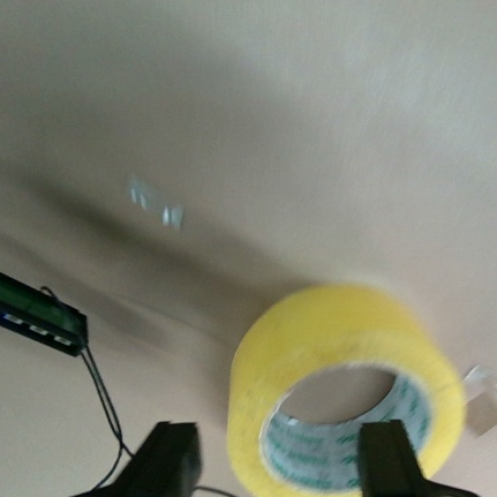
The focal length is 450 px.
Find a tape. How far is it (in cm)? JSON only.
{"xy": [296, 464], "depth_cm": 22.5}
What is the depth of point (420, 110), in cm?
19.0
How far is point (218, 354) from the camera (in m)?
0.227
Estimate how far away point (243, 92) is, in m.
0.177
